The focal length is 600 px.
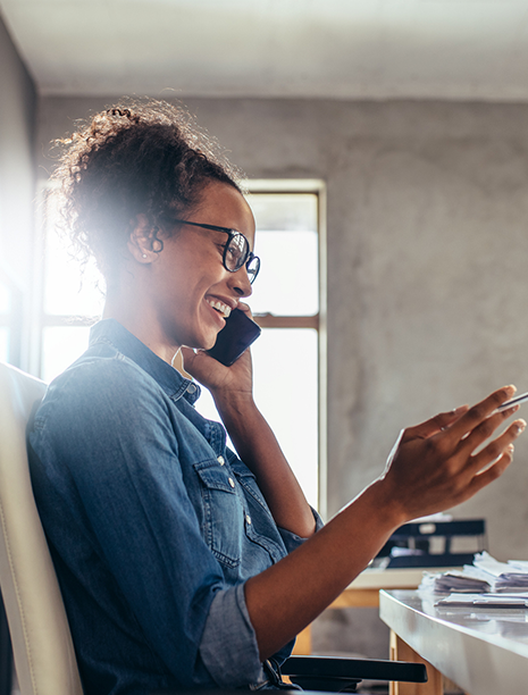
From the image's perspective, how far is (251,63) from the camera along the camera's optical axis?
316 centimetres

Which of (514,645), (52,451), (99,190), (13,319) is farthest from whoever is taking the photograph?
(13,319)

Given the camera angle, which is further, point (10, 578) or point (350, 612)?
point (350, 612)

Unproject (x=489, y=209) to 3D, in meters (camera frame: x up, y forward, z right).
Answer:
(0.76, 3.32, 1.24)

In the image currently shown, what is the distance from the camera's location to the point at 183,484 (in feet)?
2.21

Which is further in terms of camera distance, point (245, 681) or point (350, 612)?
point (350, 612)

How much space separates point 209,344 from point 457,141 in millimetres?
2903

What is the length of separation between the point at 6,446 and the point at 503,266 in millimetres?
3108

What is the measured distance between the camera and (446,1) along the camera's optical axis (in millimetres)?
2750

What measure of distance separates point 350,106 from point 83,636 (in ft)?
10.6

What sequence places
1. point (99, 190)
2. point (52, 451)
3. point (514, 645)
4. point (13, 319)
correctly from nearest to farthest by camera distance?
point (514, 645), point (52, 451), point (99, 190), point (13, 319)

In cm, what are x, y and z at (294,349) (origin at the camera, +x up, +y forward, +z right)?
(-1, 330, 17)

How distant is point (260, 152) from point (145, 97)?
2.17 ft

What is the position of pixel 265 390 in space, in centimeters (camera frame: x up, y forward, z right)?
(-23, 325, 1)

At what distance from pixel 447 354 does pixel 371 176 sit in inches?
41.4

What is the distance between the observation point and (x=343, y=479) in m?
3.07

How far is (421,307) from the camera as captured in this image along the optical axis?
3229 mm

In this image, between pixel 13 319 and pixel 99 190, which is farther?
pixel 13 319

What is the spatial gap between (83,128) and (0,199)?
1705 mm

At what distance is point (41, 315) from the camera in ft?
10.6

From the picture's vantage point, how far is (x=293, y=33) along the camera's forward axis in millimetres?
2938

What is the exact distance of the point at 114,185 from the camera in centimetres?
93

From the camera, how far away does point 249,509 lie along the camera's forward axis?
950 mm
